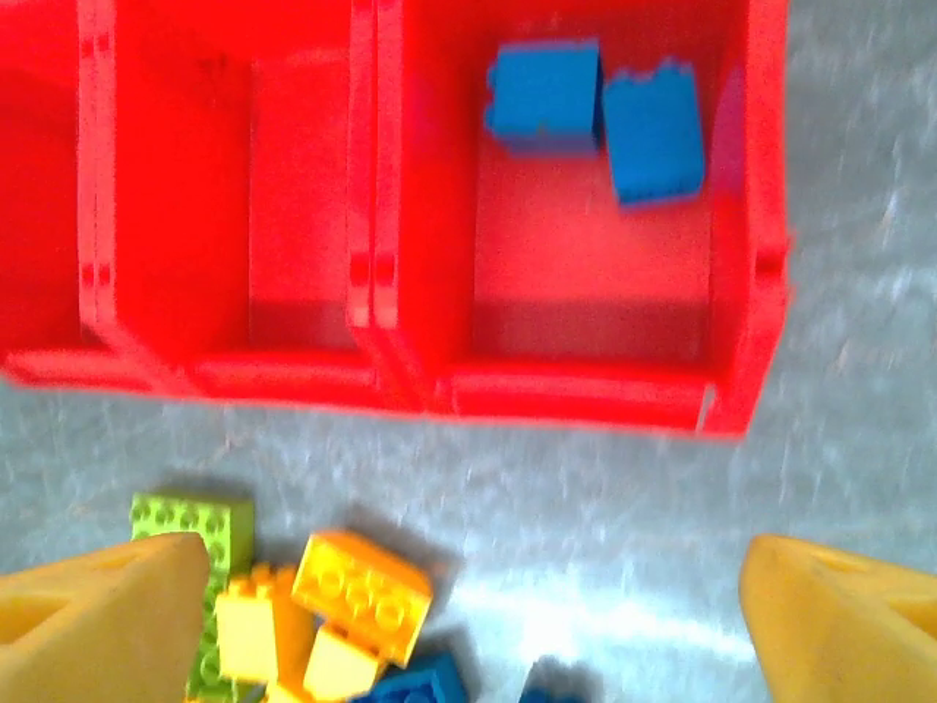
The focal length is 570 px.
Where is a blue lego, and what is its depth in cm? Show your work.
Pixel: (545, 84)
Edge pixels: (494, 97), (600, 97)
Apparent size = 600 - 494 = 106 px
True size ≈ 4.0 cm
Depth = focal length · true size / apparent size = 570 · 4.0 / 106 = 21.5 cm
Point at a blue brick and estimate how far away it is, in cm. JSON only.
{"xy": [431, 680], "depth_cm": 25.0}
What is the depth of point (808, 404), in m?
0.220
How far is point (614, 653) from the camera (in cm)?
24.7
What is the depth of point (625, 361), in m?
0.232
